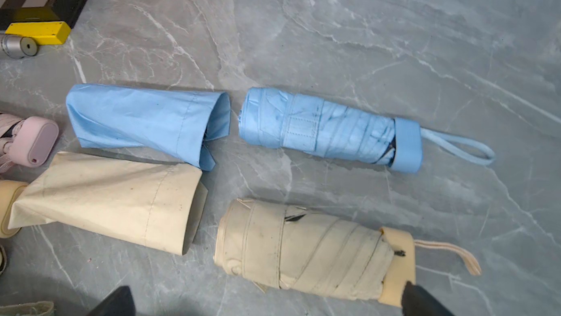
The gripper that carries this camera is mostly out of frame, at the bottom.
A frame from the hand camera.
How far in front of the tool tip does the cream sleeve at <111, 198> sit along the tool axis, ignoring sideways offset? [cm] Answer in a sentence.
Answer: Counting only the direction the gripper points, the cream sleeve at <111, 198> is ahead of the jaw tips by 14.1cm.
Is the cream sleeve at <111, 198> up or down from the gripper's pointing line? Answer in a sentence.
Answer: To aim directly at the cream sleeve at <111, 198>, the end effector must shift, in its own frame, down.
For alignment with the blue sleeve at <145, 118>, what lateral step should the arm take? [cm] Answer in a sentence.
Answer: The left/right gap between the gripper fingers and the blue sleeve at <145, 118> measures 13.1cm to the left.
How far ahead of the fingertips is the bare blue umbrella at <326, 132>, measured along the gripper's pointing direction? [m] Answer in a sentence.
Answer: Counting only the direction the gripper points, the bare blue umbrella at <326, 132> is ahead of the jaw tips by 0.174m.
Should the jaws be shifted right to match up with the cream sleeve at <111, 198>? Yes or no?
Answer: No
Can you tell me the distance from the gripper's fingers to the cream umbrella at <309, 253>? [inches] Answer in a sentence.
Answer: From the end effector fingertips to the cream umbrella at <309, 253> it is 4.7in.
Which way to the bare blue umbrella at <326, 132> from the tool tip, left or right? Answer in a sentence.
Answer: The bare blue umbrella at <326, 132> lies to the gripper's right.
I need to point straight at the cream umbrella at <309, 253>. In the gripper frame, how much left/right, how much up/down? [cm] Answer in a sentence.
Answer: The in-plane displacement from the gripper axis to the cream umbrella at <309, 253> amounts to 2.9cm to the right and 7.2cm down.
